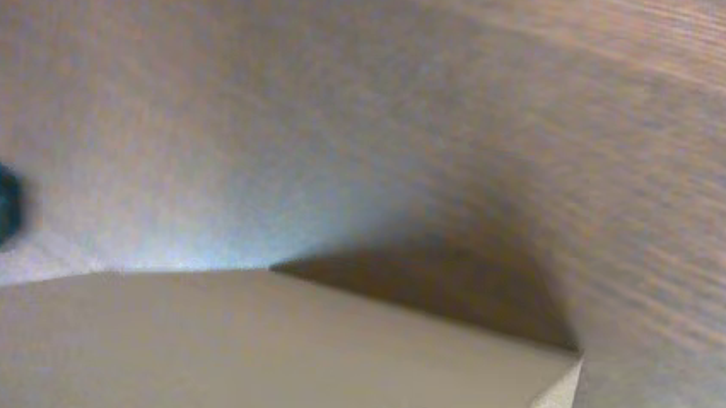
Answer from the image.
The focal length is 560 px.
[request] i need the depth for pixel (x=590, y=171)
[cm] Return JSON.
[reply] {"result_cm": 24.5}
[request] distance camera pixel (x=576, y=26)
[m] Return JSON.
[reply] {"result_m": 0.254}
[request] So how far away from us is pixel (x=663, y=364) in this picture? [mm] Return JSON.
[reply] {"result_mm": 221}
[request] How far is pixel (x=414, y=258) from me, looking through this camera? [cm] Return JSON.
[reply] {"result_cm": 28.9}
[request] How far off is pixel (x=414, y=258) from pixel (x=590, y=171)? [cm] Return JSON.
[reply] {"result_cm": 9.9}
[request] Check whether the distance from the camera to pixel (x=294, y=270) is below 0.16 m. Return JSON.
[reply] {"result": false}
